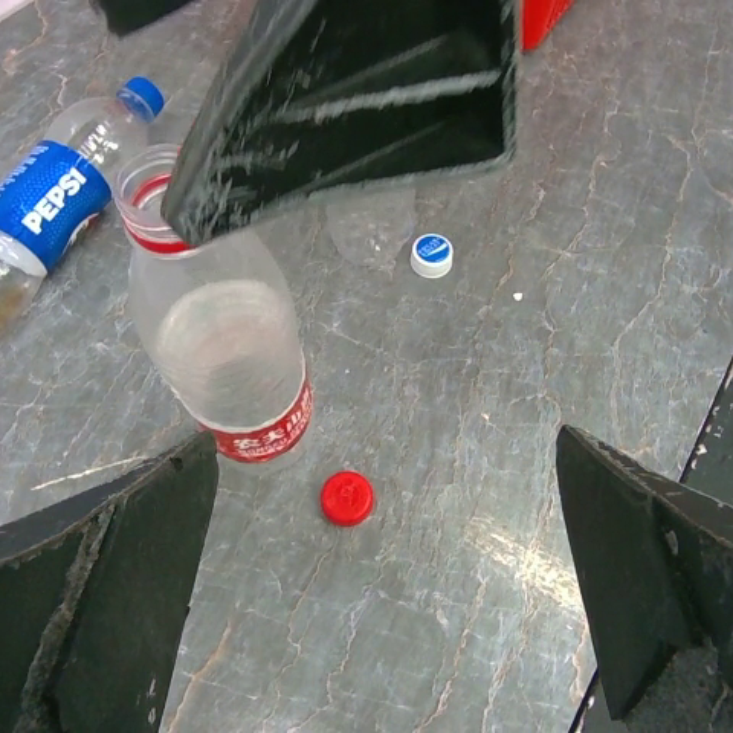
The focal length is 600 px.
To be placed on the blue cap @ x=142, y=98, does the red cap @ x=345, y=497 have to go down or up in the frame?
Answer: up
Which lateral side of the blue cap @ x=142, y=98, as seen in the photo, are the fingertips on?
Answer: right
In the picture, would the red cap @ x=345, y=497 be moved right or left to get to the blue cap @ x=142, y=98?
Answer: left
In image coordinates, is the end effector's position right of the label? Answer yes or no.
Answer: yes
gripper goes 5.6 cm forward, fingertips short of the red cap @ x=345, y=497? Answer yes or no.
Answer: yes
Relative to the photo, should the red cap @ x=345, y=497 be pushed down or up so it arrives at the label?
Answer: up
